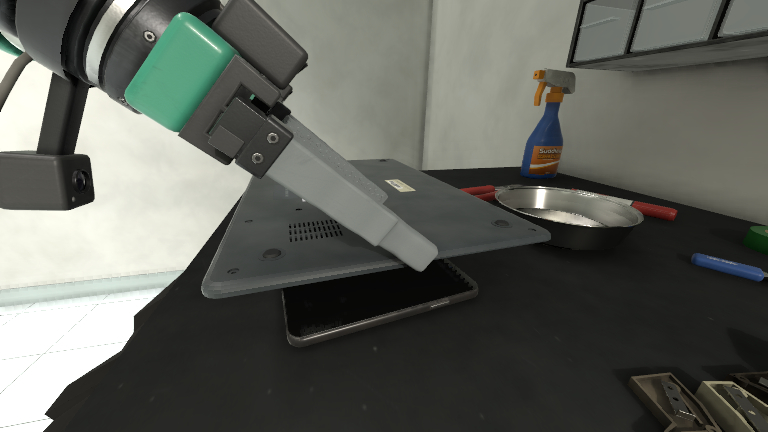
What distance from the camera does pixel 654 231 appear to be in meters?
0.360

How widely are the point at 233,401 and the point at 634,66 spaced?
2.347 ft

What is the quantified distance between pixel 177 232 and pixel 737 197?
187.0 cm

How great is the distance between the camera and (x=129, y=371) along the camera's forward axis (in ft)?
0.522

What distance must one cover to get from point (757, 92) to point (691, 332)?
1.507ft

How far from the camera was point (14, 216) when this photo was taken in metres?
1.213

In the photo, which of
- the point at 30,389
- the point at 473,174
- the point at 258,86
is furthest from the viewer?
the point at 30,389

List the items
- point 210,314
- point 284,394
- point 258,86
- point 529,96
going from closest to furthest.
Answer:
point 258,86
point 284,394
point 210,314
point 529,96

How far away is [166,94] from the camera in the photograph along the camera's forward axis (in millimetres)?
100

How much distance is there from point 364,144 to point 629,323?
1.395 meters

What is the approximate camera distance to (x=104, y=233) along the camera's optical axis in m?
1.324

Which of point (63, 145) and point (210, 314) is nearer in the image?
point (63, 145)

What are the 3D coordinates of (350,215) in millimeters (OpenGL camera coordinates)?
(-15, 0, -126)

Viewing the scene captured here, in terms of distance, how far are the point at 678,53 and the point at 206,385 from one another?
62.9 cm

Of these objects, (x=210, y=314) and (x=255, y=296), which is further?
(x=255, y=296)

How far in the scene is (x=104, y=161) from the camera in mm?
1225

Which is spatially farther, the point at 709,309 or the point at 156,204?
the point at 156,204

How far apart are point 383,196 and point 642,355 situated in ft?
0.666

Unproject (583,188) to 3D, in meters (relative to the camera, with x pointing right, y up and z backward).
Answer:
(0.404, 0.056, -0.560)

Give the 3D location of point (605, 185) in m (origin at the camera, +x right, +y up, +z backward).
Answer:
(0.469, 0.065, -0.586)

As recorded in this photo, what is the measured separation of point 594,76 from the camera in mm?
619

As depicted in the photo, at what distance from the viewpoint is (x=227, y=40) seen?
0.388 feet

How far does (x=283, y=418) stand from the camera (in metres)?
0.136
